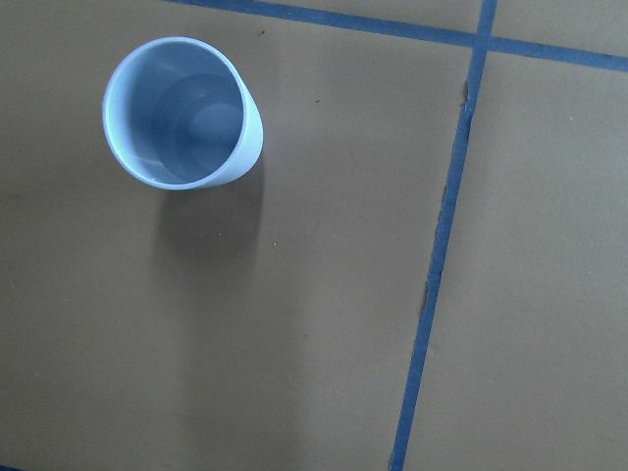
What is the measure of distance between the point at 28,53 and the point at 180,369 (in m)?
0.270

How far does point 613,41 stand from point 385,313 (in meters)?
0.254

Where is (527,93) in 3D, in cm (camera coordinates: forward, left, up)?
(32.6, -15.3, 10.1)

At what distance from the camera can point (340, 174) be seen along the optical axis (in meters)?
0.338

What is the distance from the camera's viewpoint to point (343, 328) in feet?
1.132

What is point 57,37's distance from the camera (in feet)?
1.132

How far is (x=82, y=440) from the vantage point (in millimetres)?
363

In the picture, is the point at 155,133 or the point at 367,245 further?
the point at 367,245

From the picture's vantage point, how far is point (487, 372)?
1.117 ft

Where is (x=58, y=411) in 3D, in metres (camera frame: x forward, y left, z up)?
(0.363, 0.206, -0.143)

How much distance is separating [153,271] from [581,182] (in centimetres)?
32.5

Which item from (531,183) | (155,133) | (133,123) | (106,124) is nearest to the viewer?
(106,124)

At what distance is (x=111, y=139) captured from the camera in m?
0.242

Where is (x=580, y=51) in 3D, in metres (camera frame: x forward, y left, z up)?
(0.322, -0.189, 0.130)

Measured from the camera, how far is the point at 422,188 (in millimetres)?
335

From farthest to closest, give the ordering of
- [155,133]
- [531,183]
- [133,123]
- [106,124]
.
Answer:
[531,183] → [155,133] → [133,123] → [106,124]

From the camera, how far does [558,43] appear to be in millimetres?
322

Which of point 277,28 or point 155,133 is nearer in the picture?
point 155,133

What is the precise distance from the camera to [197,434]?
0.357m

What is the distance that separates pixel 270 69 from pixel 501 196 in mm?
195

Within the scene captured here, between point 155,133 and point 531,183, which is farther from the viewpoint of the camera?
point 531,183

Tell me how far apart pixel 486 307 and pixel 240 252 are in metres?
0.189

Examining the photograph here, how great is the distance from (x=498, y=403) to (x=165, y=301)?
26.6cm
